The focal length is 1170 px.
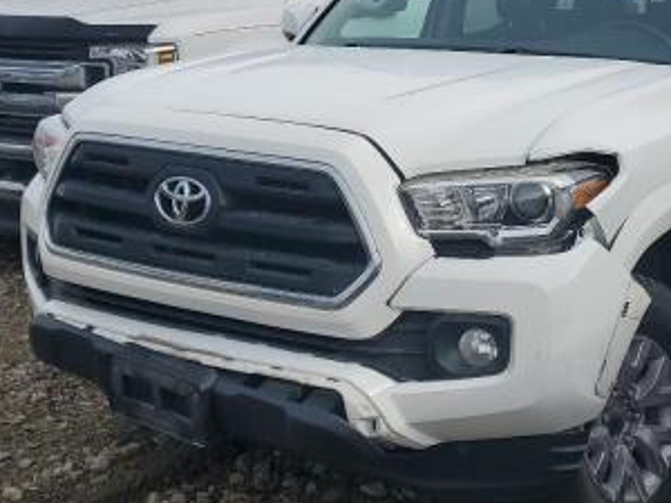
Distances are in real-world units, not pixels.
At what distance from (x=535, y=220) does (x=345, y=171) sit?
50 centimetres

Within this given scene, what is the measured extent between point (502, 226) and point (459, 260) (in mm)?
143

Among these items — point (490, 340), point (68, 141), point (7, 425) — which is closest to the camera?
point (490, 340)

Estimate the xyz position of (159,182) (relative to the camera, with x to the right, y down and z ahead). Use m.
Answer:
(-0.49, -0.19, 3.31)

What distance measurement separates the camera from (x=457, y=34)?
4468mm

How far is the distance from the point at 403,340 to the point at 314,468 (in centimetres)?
124

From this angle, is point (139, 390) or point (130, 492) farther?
point (130, 492)

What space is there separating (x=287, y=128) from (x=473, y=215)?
1.85ft

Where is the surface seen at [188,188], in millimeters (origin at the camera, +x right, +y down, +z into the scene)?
(-397, -172, 3235)

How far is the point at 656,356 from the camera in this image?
342cm

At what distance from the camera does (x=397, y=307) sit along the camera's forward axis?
9.61ft

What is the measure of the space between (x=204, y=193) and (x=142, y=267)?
0.33 metres

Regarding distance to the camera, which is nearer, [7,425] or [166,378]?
[166,378]

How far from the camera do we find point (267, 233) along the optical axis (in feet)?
10.2

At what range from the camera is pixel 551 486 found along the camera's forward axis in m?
3.03

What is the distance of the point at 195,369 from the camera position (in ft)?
10.5

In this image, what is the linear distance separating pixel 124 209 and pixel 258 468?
1.14 meters

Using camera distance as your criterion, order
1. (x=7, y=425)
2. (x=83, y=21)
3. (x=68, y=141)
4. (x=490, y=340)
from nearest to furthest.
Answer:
(x=490, y=340) < (x=68, y=141) < (x=7, y=425) < (x=83, y=21)

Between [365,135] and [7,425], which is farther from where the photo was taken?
[7,425]

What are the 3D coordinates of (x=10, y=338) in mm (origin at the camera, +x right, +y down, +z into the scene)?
(-1502, 402, 5591)

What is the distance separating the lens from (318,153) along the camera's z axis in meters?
3.02

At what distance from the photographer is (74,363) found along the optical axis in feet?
11.6

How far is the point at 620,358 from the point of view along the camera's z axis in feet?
9.99
